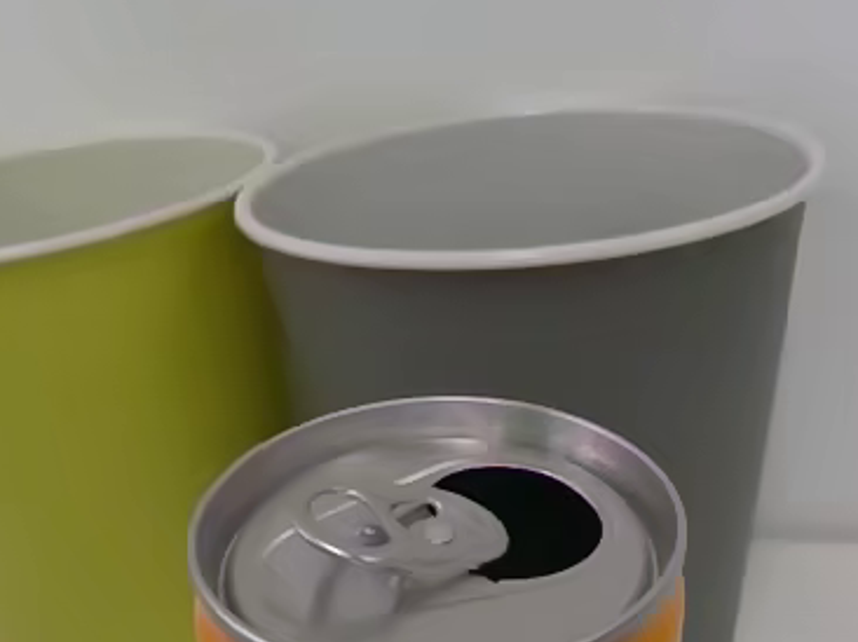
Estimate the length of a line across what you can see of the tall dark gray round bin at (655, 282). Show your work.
True size ≈ 17.5 cm
Opposite edges: (279, 310), (773, 401)
Apparent size = √((773 − 279)² + (401 − 310)²) = 502 px
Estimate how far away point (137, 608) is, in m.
0.39
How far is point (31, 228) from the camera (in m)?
0.47
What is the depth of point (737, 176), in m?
0.37
